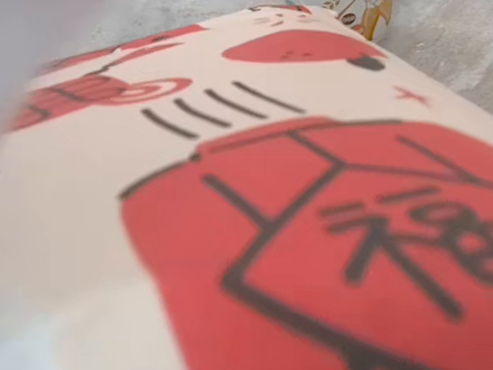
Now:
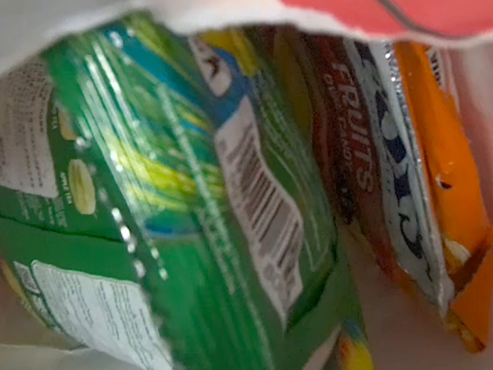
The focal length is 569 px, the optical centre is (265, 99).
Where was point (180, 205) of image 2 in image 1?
moved
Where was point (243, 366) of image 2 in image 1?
moved
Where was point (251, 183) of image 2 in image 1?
moved
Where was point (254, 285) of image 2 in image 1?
moved
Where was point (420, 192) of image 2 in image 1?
moved
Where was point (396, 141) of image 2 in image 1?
moved
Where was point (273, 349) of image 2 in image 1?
moved
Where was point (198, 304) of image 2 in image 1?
moved
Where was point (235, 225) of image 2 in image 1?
moved
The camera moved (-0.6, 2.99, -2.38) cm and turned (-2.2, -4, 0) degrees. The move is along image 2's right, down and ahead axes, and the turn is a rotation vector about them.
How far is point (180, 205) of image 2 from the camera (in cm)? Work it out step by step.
In image 1: it moved, so can't triangulate
Depth ≈ 8.3 cm
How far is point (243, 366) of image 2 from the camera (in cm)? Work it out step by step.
In image 1: it moved, so can't triangulate
Depth ≈ 8.3 cm
